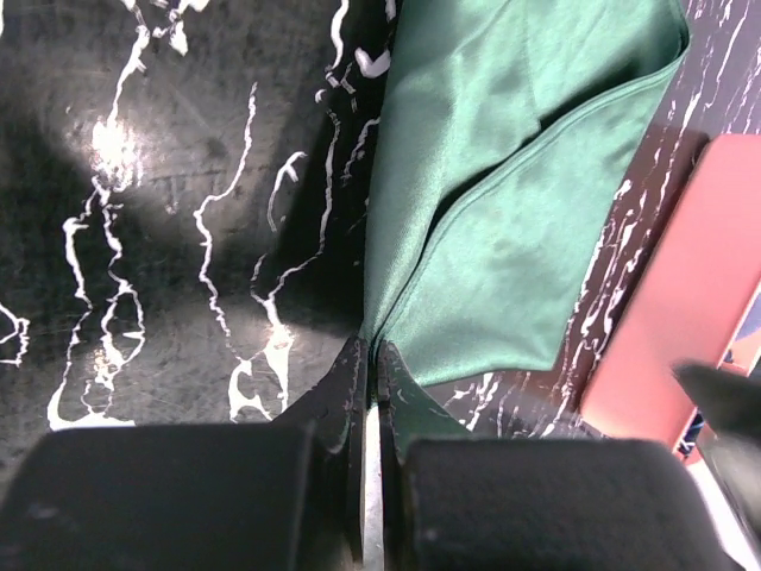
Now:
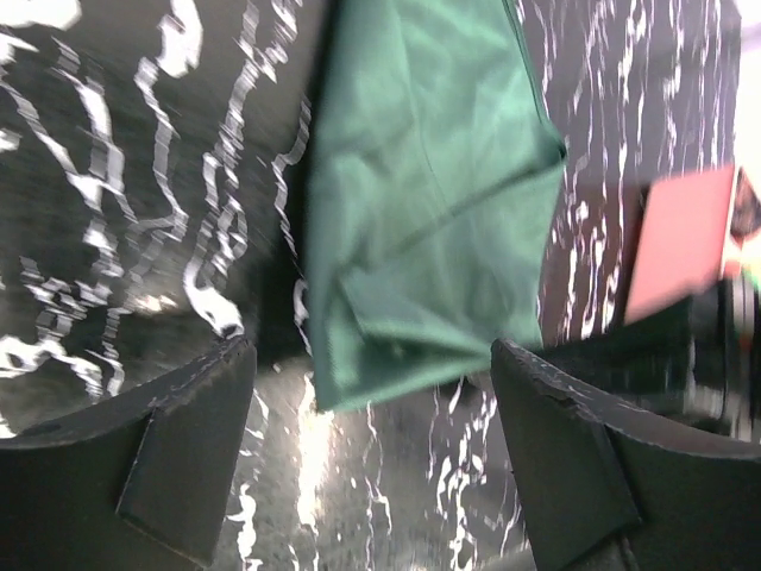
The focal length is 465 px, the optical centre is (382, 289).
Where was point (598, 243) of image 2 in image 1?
[629, 225]
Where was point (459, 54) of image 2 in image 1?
out of view
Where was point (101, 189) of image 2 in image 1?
out of view
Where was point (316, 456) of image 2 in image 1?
hidden
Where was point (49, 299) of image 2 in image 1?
out of view
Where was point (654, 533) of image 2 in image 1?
on the gripper
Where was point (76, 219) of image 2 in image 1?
out of view
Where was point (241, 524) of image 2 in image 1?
out of view
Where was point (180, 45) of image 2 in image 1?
out of view
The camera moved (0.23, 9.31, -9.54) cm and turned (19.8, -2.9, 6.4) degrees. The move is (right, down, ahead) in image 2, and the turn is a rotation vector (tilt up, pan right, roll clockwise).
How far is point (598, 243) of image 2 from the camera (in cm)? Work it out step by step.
In image 1: (629, 225)
Lens distortion: small
Corrected for the turn = (629, 225) rotated by (-19.8, 2.9, -6.4) degrees = (661, 358)
Shift in y = 358 - 243 = 115 px
Pixels from centre = 358 - 289 = 69 px
Depth = (focal length · move down - pixels from centre · move ahead) / shift = (465 · 9.31 - 69 · (-9.54)) / 115 = (4329.15 - (-658.26)) / 115 = 4987.41 / 115 = 43.4 cm
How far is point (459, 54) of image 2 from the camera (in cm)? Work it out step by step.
In image 1: out of view, so can't triangulate
Depth by eye ≈ 31.0 cm
